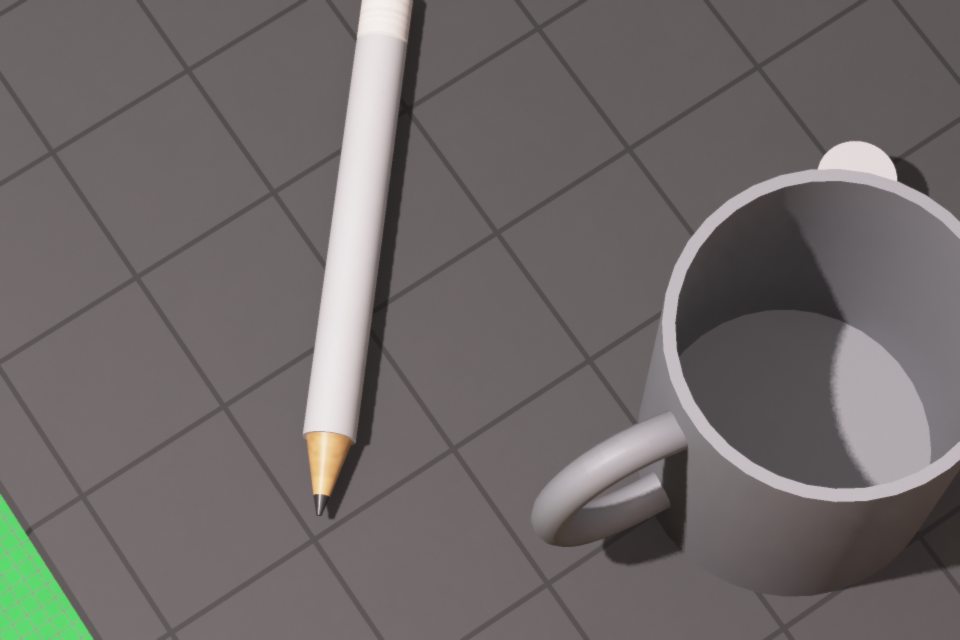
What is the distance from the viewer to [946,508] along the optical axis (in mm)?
682

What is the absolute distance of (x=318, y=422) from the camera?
675 millimetres

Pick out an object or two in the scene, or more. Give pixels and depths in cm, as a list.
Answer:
- mug [793,387]: 68.8 cm

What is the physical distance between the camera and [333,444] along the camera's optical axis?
67.4cm

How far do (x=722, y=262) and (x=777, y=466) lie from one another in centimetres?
7.0

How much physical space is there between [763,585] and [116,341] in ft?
0.600

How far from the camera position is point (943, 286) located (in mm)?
629

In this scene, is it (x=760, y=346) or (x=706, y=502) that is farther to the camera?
(x=760, y=346)

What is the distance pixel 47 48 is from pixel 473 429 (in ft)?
0.529

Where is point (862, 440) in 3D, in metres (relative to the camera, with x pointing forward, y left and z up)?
(0.684, -0.100, -0.032)

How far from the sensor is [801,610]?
0.673m

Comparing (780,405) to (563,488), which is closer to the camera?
(563,488)

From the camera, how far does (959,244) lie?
605 millimetres

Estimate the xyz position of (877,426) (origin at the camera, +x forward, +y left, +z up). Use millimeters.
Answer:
(685, -104, -28)

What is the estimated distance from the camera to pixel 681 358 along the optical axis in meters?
0.690

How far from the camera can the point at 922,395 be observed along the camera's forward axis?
0.684 m

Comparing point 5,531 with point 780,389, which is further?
point 5,531
